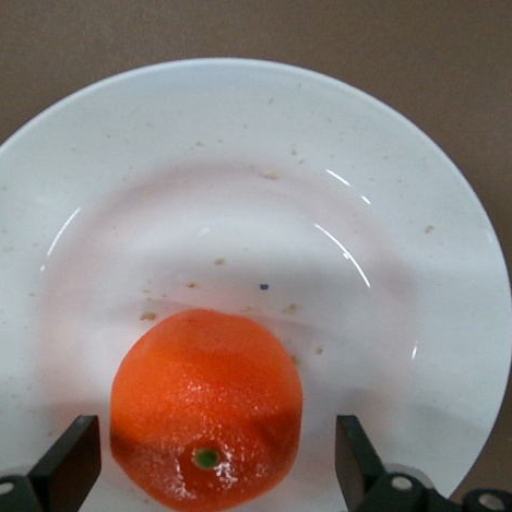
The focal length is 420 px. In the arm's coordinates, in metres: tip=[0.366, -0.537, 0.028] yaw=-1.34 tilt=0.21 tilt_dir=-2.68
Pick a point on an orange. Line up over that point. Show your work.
Orange: at (205, 403)
Spot straight below the gripper: (218, 426)
Error right in the image: about -0.003 m
Error up in the image: about 0.028 m
Image right, in the arm's axes = (cos(yaw), sin(yaw)) = (cos(-1.34), sin(-1.34)) = (0.229, -0.973)
Image up, in the arm's axes = (-sin(yaw), cos(yaw)) = (0.973, 0.229)
Move = error right * image right + error up * image up = -0.003 * (0.229, -0.973) + 0.028 * (0.973, 0.229) = (0.027, 0.009) m
New position = tip + move = (0.366, -0.537) + (0.027, 0.009) = (0.393, -0.528) m
Length of the move = sqrt(0.027^2 + 0.009^2) = 0.028 m
Already lined up (within 0.02 m)? 0.028 >= 0.02, so no
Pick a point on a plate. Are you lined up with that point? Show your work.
Plate: at (252, 188)
Spot straight below the gripper: (218, 426)
Error right in the image: about 0.017 m
Error up in the image: about 0.089 m
Image right, in the arm's axes = (cos(yaw), sin(yaw)) = (cos(-1.34), sin(-1.34)) = (0.229, -0.973)
Image up, in the arm's axes = (-sin(yaw), cos(yaw)) = (0.973, 0.229)
Move = error right * image right + error up * image up = 0.017 * (0.229, -0.973) + 0.089 * (0.973, 0.229) = (0.090, 0.004) m
New position = tip + move = (0.366, -0.537) + (0.090, 0.004) = (0.456, -0.533) m
Length of the move = sqrt(0.090^2 + 0.004^2) = 0.090 m
Lined up (within 0.02 m)? 0.090 >= 0.02, so no
